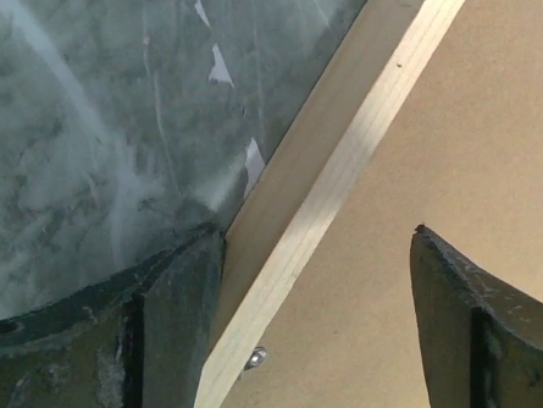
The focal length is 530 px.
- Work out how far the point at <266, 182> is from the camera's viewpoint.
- Its depth is about 0.155 metres.
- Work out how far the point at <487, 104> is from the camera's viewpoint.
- Its depth is about 0.197 metres.
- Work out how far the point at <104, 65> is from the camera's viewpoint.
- Its depth is about 0.118 metres.
